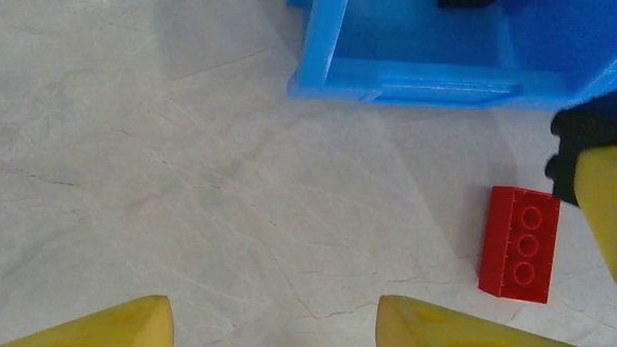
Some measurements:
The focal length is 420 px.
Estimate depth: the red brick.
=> 24.0 cm
